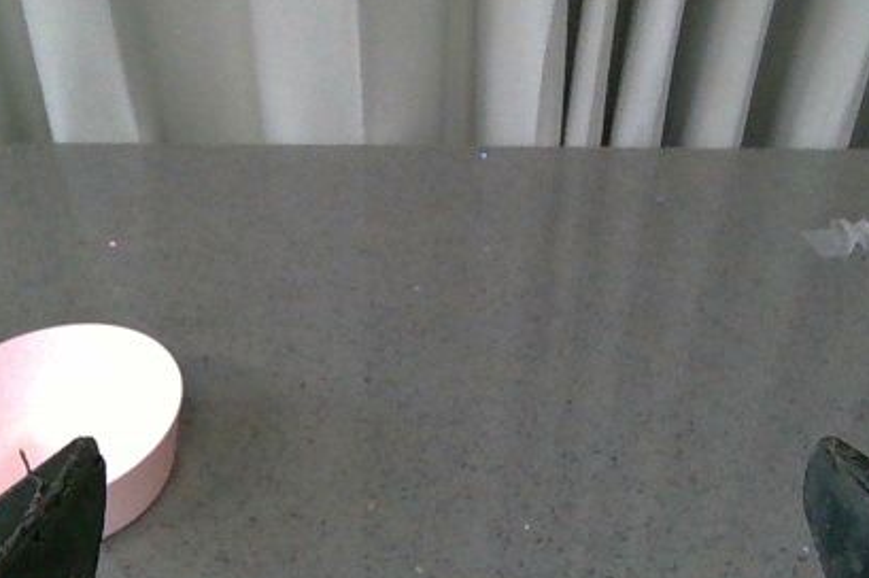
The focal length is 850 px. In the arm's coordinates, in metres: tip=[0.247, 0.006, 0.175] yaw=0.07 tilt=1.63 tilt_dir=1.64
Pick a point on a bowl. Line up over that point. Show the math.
Bowl: at (52, 387)
Spot straight below the gripper: below the picture
Gap right in the picture ≈ -0.186 m
Gap up in the picture ≈ 0.280 m
Picture right, in the arm's axes = (cos(yaw), sin(yaw)) = (cos(0.07), sin(0.07)) = (0.998, 0.070)
Picture up, in the arm's axes = (-sin(yaw), cos(yaw)) = (-0.070, 0.998)
Move = gap right × picture right + gap up × picture up = -0.186 × (0.998, 0.070) + 0.280 × (-0.070, 0.998) = (-0.205, 0.266) m
New position = tip + move = (0.247, 0.006) + (-0.205, 0.266) = (0.042, 0.272) m
Distance to move = √((-0.205)² + 0.266²) = 0.336 m
Lined up to begin with (within 0.02 m)? 0.336 ≥ 0.02, so no
